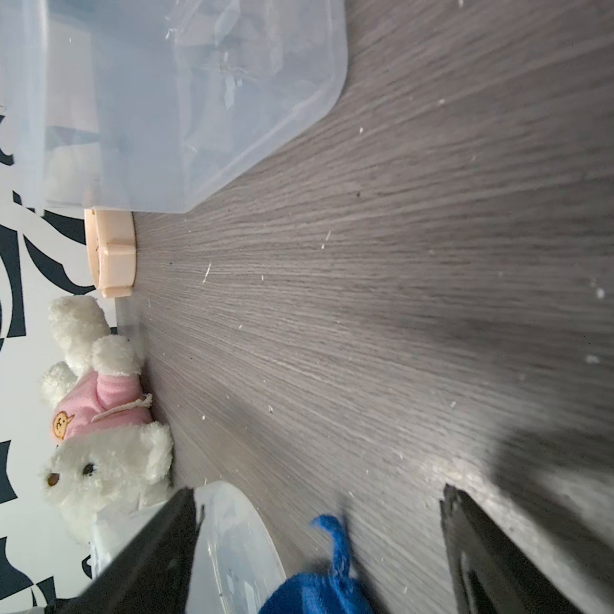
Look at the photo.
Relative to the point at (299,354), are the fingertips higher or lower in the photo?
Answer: lower
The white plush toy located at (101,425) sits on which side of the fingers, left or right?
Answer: left
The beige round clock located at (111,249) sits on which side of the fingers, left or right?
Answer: left
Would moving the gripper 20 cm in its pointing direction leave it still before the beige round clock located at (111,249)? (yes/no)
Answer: yes
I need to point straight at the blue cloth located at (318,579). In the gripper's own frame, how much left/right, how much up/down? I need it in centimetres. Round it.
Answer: 1 cm left, 10 cm down
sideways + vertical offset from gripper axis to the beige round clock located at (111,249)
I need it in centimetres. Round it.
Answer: 27 cm left, 4 cm down
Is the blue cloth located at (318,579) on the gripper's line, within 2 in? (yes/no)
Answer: no
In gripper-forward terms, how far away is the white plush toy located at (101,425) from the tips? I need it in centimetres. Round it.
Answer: 23 cm
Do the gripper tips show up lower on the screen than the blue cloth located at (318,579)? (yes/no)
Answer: no
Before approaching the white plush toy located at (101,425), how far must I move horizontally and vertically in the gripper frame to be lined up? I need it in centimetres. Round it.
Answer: 26 cm left, 20 cm down
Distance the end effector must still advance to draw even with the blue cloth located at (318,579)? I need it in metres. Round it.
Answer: 0.03 m
